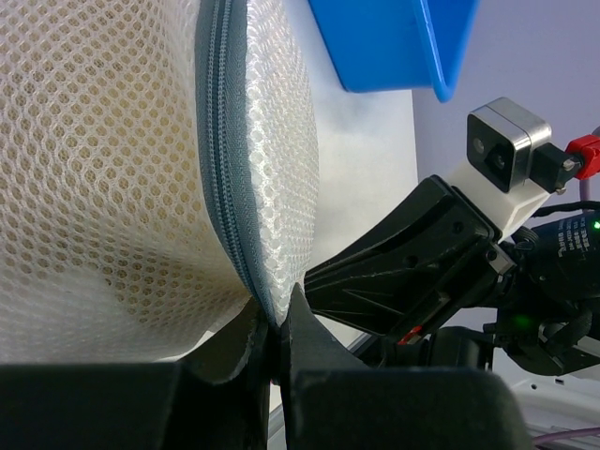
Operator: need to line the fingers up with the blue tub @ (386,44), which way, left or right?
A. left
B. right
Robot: B. right
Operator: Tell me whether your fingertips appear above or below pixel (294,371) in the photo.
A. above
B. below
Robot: A. above
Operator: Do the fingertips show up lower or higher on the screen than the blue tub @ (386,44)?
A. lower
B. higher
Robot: A. lower
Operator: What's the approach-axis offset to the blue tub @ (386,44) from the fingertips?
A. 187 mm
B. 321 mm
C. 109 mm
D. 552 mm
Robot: B. 321 mm
